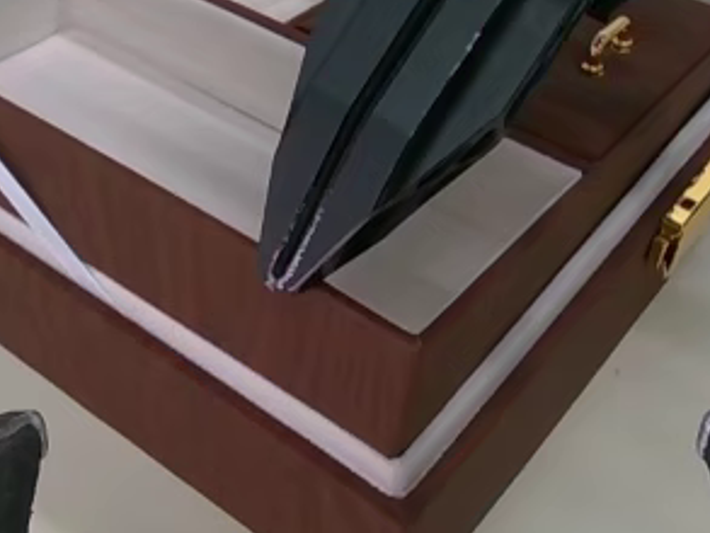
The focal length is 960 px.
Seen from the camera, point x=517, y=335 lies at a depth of 0.19 metres.
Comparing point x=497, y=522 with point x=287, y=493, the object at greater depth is point x=497, y=522.
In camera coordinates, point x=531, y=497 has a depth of 0.23 metres.
